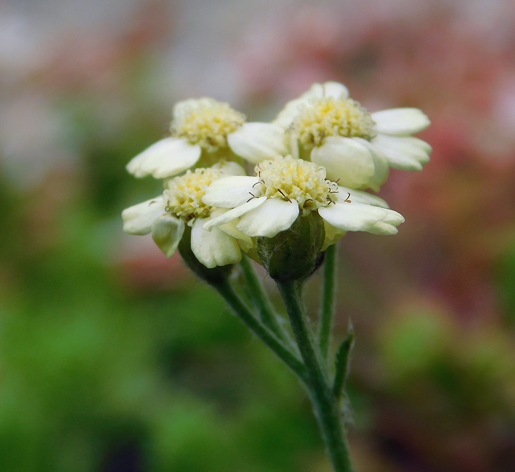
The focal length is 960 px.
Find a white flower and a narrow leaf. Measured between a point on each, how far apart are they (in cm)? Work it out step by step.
White flower: at (295, 199), depth ≈ 6.0 cm
Narrow leaf: at (343, 362), depth ≈ 6.4 cm
Difference across the image ≈ 1.1 cm
Depth difference = 6.4 − 6.0 = 0.4 cm
Total distance = √(difference across the image² + depth difference²) = √(1.1² + 0.4²) = 1.2 cm
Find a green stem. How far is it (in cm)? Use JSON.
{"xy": [327, 300], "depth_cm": 6.8}
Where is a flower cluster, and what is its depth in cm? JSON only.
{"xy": [282, 177], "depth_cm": 6.1}
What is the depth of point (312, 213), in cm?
6.1
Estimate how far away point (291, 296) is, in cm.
6.2
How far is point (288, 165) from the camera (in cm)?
6.3
